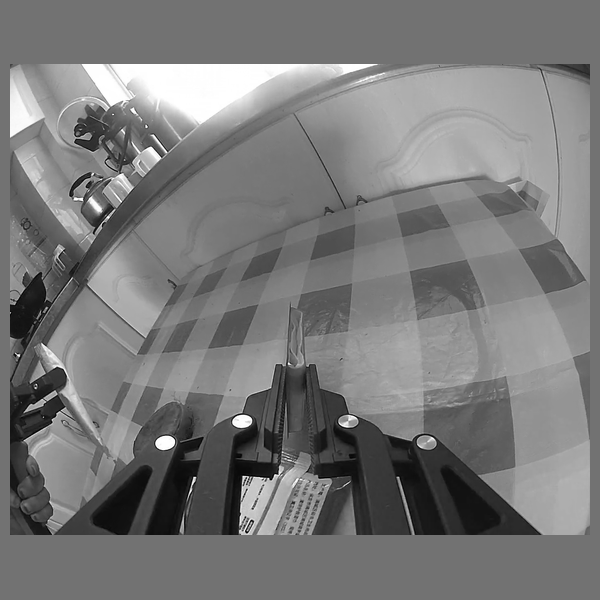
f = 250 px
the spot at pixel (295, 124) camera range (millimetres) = 271
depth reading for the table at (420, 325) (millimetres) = 164
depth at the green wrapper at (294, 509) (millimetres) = 101
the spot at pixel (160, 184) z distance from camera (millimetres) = 333
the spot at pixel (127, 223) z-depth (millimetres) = 403
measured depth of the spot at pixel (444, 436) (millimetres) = 106
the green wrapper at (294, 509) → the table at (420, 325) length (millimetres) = 145
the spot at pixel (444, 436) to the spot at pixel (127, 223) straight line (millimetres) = 569
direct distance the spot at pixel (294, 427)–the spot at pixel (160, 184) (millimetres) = 402
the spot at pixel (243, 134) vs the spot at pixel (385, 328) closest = spot at pixel (385, 328)
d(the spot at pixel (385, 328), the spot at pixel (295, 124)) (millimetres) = 276
